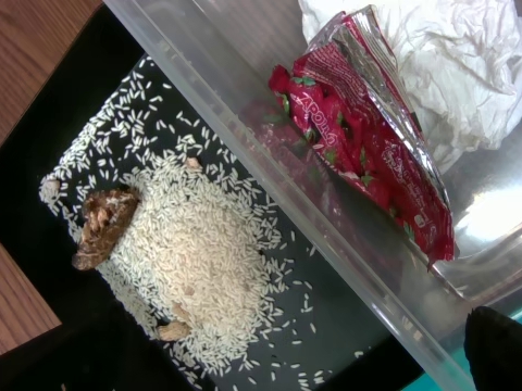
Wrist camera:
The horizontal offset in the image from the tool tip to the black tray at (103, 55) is 13 centimeters to the left.
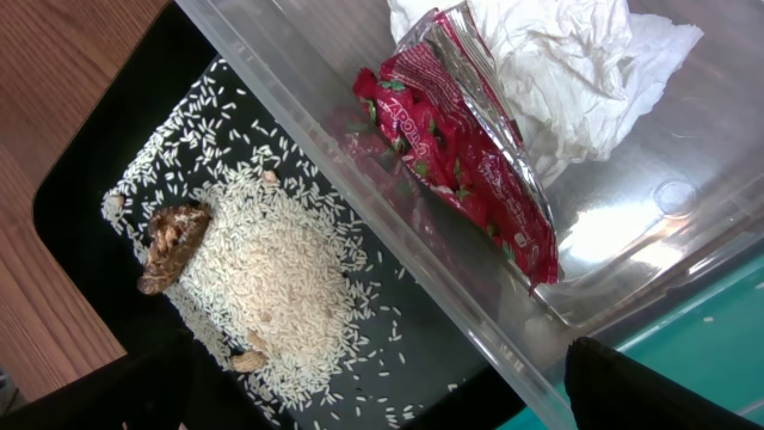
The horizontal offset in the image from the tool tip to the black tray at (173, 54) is 12 centimeters to the left.
